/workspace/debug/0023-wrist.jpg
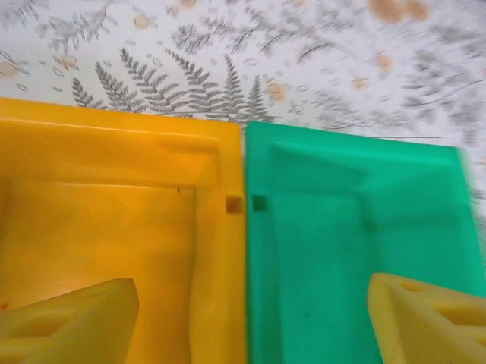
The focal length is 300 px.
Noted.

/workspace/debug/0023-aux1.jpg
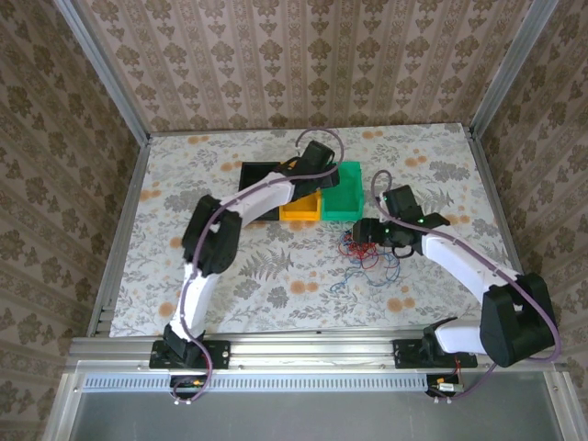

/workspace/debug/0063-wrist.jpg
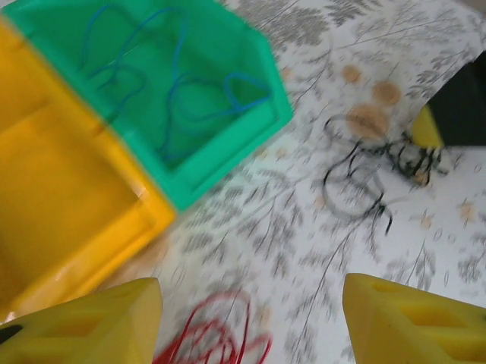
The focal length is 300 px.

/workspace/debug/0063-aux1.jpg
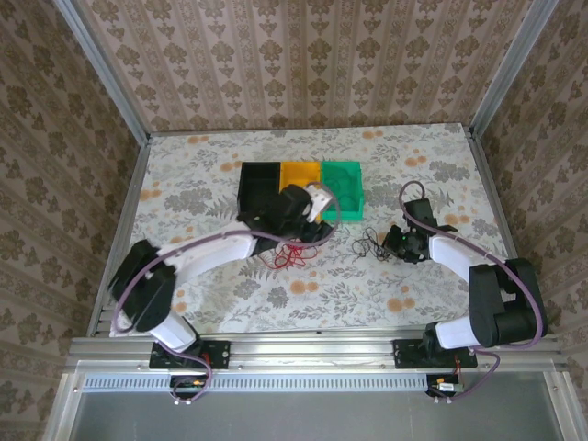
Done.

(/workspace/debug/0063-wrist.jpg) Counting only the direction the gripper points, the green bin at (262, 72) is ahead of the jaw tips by 162 mm.
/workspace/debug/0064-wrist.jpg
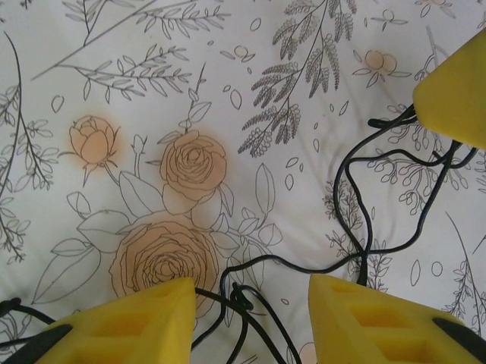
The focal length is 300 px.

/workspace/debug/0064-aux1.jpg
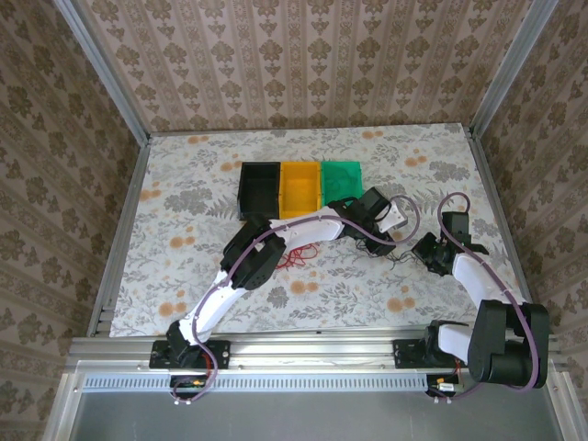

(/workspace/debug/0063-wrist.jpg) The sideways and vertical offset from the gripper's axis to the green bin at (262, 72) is 10 mm to the right and 50 mm up.
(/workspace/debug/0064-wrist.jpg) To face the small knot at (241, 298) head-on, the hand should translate 3 mm to the left and 17 mm down.
